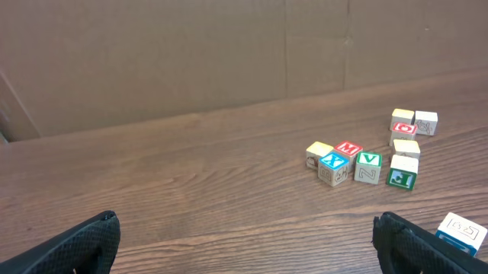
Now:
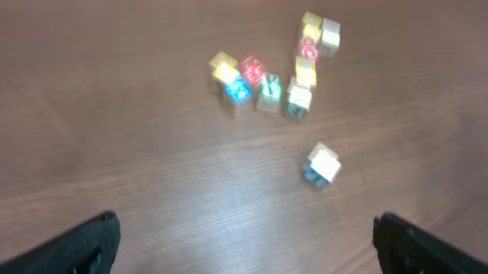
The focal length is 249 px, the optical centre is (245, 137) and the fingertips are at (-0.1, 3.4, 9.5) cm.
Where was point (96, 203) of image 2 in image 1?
[196, 259]
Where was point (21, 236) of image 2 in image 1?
out of view
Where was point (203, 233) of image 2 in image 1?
out of view
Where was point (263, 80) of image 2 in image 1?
[358, 151]
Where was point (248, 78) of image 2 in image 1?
[343, 150]
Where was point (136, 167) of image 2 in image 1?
[236, 229]
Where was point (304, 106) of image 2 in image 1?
[412, 171]
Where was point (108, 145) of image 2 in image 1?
[213, 211]
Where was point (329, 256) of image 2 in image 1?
out of view
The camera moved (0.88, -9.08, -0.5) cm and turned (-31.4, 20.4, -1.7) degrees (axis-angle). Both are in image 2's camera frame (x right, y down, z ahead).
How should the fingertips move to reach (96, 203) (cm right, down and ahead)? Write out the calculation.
In image 1: (196, 259)
Lens distortion: small
Corrected for the turn = (196, 259) rotated by (31.4, -20.4, 1.7) degrees = (100, 116)
Shift in y = 116 - 203 = -87 px
Pixels from centre = 116 - 137 = -21 px
Depth = (focal length * move down - pixels from centre * move ahead) / shift = (249 * (-9.08) - (-21) * (-0.5)) / (-87) = (-2260.92 - 10.5) / (-87) = -2271.42 / (-87) = 26.1 cm
Right of the camera ~ -15.8 cm
Down from the camera ~ 7.0 cm
Offset = (right, down, depth) - fingertips = (-15.8, 7.0, 26.1) - (-0.1, 3.4, 9.5) = (-15.7, 3.6, 16.6) cm
Would the fingertips close on that exact spot? no
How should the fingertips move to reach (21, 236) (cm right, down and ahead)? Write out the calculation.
In image 1: out of view, so can't triangulate
Depth by eye ~ 23.8 cm
Right of the camera ~ -21.7 cm
Down from the camera ~ 9.6 cm
Offset = (right, down, depth) - fingertips = (-21.7, 9.6, 23.8) - (-0.1, 3.4, 9.5) = (-21.6, 6.2, 14.3) cm
Would the fingertips close on that exact spot? no
